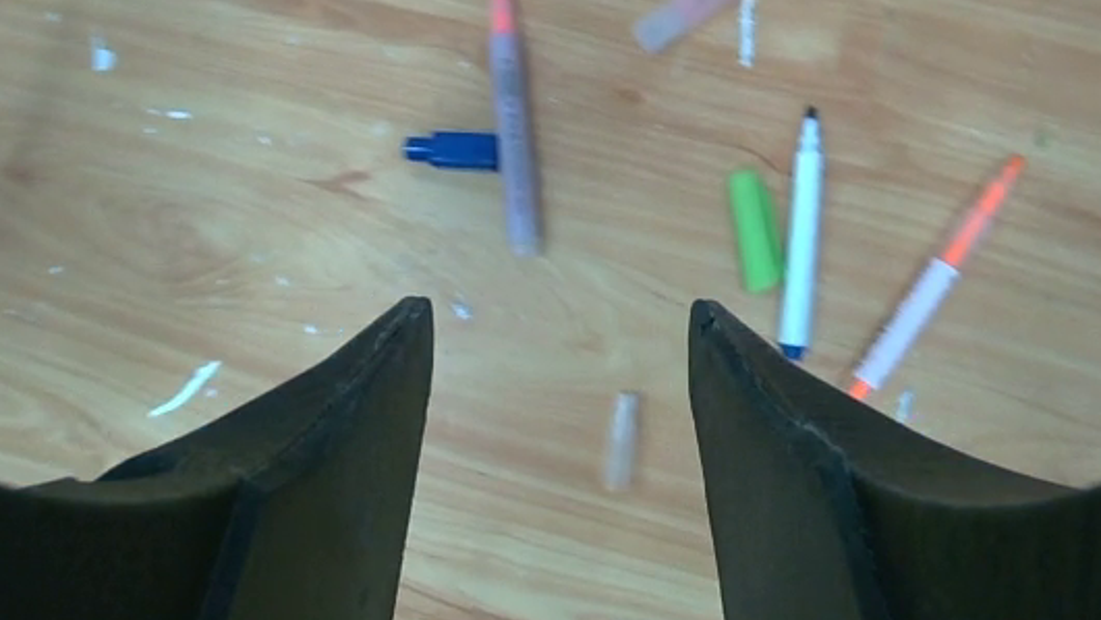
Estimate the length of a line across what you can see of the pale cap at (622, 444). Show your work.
Actual span ~ 3.5 cm
Edge pixels: (616, 491), (629, 392)
Span in the image = sqrt((629 - 616)**2 + (491 - 392)**2) = 100 px
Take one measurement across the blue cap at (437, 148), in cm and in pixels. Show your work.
Actual span ~ 3.5 cm
Edge pixels: (402, 147), (498, 152)
Span in the image = sqrt((498 - 402)**2 + (152 - 147)**2) = 96 px
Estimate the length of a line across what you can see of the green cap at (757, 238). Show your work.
Actual span ~ 4.2 cm
Edge pixels: (746, 171), (766, 291)
Span in the image = sqrt((766 - 746)**2 + (291 - 171)**2) = 122 px
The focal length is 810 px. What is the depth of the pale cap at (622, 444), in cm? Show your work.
Distance = focal length * actual span / span in the image = 810 * 3.5 / 100 = 28.4 cm
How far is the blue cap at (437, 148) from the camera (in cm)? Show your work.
Distance = focal length * actual span / span in the image = 810 * 3.5 / 96 = 29.5 cm
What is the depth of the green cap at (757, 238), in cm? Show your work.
Distance = focal length * actual span / span in the image = 810 * 4.2 / 122 = 27.9 cm
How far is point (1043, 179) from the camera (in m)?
0.27
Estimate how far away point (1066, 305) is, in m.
0.27
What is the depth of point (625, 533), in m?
0.28
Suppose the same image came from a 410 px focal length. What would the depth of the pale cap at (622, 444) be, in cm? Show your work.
Distance = focal length * actual span / span in the image = 410 * 3.5 / 100 = 14.3 cm
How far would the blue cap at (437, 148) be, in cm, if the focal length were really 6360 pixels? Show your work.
Distance = focal length * actual span / span in the image = 6360 * 3.5 / 96 = 231.9 cm
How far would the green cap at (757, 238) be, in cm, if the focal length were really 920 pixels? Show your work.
Distance = focal length * actual span / span in the image = 920 * 4.2 / 122 = 31.7 cm
